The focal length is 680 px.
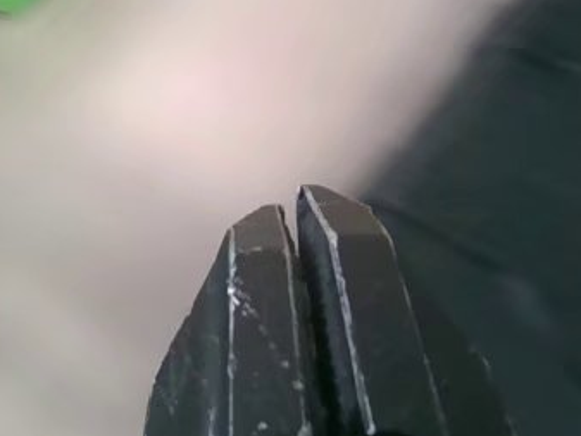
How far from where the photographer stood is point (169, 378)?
64 mm

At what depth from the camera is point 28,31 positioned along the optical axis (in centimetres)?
24.8

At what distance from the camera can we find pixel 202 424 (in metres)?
0.058

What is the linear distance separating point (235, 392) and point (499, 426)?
23mm

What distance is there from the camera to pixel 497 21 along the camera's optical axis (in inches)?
8.01

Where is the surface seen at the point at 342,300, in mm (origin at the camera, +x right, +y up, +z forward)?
(5, -8, 68)

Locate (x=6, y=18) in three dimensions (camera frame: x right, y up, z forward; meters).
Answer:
(-0.111, 0.078, 0.253)

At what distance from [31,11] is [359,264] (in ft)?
0.744

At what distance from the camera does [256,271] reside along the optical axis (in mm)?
70

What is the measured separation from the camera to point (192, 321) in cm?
6.9

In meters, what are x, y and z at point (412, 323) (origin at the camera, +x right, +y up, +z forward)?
(0.012, -0.010, 0.067)

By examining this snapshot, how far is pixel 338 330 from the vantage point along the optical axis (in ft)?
0.217

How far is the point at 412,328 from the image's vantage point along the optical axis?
0.218ft

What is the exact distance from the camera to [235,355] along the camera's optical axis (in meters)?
0.061

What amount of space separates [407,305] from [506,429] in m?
0.014
